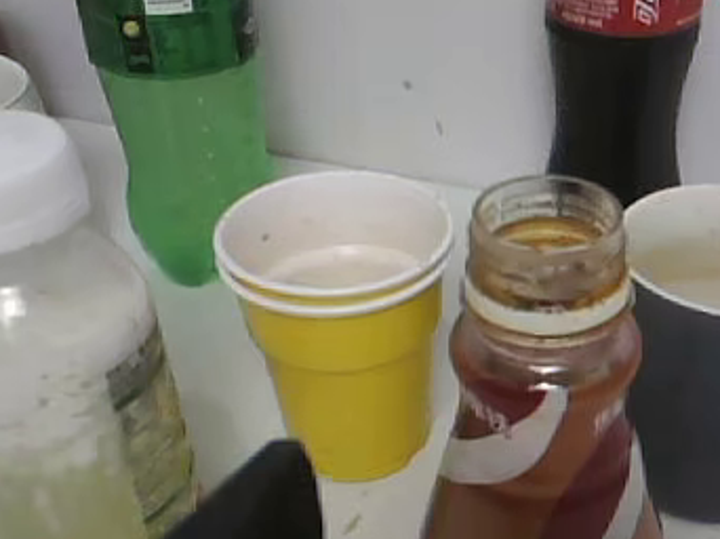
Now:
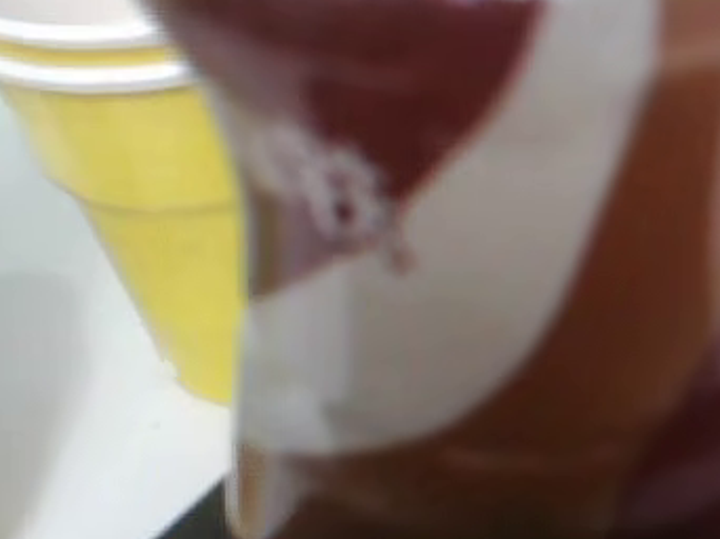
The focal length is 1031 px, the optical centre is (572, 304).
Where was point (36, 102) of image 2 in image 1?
[272, 316]
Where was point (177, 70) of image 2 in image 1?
[349, 305]
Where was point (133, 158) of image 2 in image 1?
[315, 345]
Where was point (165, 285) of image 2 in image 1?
[311, 409]
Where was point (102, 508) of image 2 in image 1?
hidden
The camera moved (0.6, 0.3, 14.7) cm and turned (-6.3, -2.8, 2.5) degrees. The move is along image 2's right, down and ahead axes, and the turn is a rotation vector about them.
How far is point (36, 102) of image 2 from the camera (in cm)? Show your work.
In image 1: (272, 316)
Lens distortion: small
Without the rotation = (272, 316) rotated by (6.3, 2.8, -2.5) degrees = (323, 215)
Disparity in x = 323 − 36 = 287 px
Pixels from centre = 323 − 572 = -249 px
Depth = (focal length × move right − pixels from centre × move ahead) / disparity = (1031 × 0.6 − (-249) × 14.7) / 287 = (618.6 − (-3660.3)) / 287 = 4278.9 / 287 = 14.9 cm
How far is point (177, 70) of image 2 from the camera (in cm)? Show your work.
In image 1: (349, 305)
Lens distortion: small
Without the rotation = (349, 305) rotated by (6.3, 2.8, -2.5) degrees = (398, 200)
Disparity in x = 398 − 177 = 221 px
Pixels from centre = 398 − 572 = -174 px
Depth = (focal length × move right − pixels from centre × move ahead) / disparity = (1031 × 0.6 − (-174) × 14.7) / 221 = (618.6 − (-2557.8)) / 221 = 3176.4 / 221 = 14.4 cm
